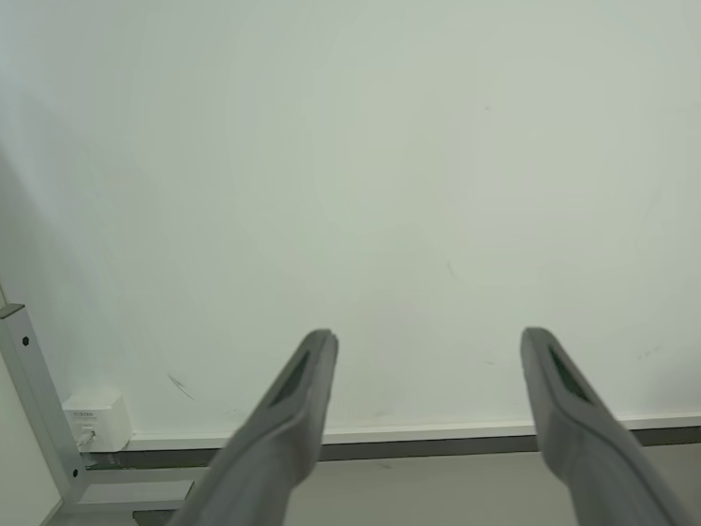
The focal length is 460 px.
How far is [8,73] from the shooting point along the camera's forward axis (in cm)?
69.1

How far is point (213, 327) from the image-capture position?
778mm

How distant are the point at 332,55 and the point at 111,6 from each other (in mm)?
288

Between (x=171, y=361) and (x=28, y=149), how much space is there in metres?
0.371

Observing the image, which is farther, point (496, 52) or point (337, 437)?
point (337, 437)

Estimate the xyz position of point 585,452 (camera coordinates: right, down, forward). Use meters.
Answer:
(0.038, 0.031, 0.067)

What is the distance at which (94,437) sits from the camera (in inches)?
31.61

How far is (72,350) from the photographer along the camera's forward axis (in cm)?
81.1

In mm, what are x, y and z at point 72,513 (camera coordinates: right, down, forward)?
(-444, 400, 744)

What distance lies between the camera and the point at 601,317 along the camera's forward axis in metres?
0.716

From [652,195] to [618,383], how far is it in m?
0.338

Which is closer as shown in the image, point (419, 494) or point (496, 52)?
point (496, 52)

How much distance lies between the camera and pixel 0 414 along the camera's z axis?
616 mm

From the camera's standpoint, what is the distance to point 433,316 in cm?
74.2

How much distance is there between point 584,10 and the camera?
0.596 metres

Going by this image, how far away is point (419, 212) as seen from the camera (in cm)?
69.4

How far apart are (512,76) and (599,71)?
0.124 m

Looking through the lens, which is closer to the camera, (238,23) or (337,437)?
(238,23)

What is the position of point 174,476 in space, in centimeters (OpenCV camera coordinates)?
(-31.2, 38.1, 82.4)

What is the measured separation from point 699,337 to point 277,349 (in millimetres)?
737

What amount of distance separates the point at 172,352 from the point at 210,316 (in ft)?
0.316
